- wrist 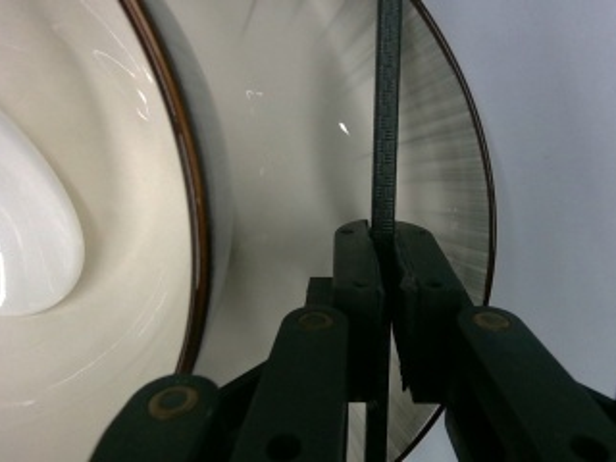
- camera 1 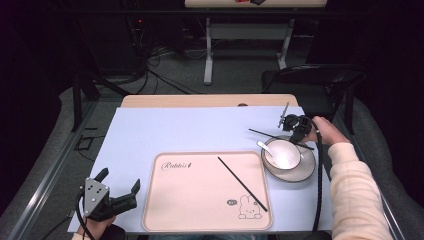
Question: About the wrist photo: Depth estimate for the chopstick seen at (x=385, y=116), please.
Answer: About 0.081 m.

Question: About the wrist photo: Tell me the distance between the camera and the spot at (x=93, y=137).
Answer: About 0.103 m.

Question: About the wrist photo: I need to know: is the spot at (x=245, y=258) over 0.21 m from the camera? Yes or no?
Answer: No.

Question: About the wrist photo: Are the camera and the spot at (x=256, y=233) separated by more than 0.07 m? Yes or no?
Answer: Yes.

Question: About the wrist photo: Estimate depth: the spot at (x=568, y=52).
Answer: About 0.115 m.

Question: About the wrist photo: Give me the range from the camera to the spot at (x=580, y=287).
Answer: About 0.134 m.

